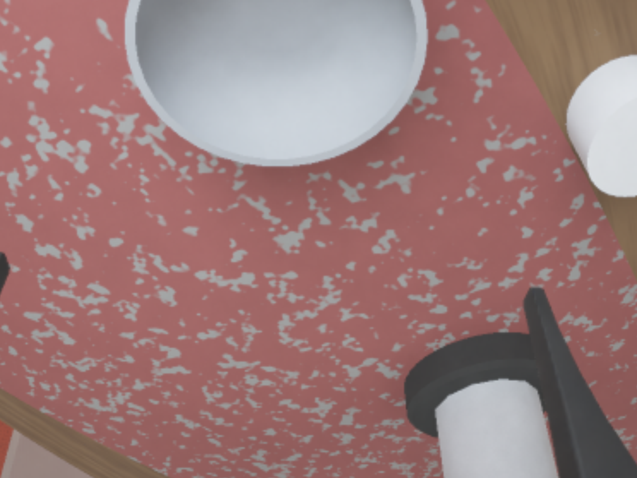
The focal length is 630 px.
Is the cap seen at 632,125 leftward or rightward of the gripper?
right
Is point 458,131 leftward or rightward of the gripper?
right
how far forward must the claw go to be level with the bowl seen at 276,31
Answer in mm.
111 mm
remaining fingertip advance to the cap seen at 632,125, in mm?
96 mm
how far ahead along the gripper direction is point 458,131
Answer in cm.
11.7 cm
